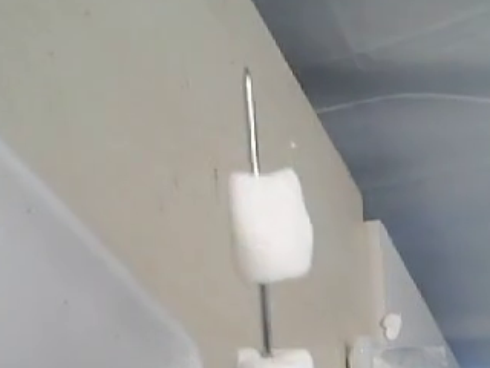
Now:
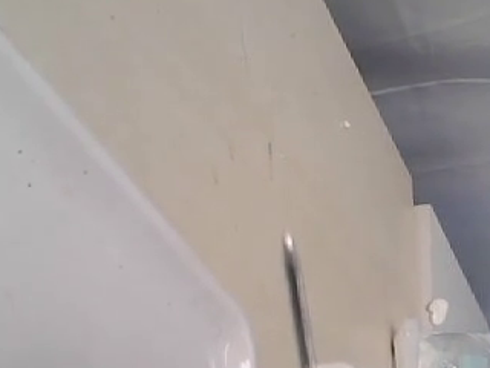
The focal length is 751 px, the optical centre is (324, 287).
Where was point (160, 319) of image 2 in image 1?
[108, 351]
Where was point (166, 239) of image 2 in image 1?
[112, 272]
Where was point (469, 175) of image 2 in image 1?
[418, 191]
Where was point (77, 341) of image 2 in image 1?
out of view
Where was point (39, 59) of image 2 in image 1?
out of view
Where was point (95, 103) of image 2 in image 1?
[36, 141]
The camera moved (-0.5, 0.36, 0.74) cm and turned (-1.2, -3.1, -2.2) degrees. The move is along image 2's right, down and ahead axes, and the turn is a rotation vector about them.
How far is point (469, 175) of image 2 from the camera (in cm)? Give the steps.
Same point in image 1: (418, 191)
Lens distortion: small
Without the rotation = (418, 191) rotated by (1.2, 3.1, 2.2) degrees = (464, 179)
Shift in x = 464 − 469 = -5 px, too small to triangulate
Depth ≈ 105.6 cm
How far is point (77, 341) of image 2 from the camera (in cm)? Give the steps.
Same point in image 1: out of view, so can't triangulate
Depth ≈ 24.3 cm
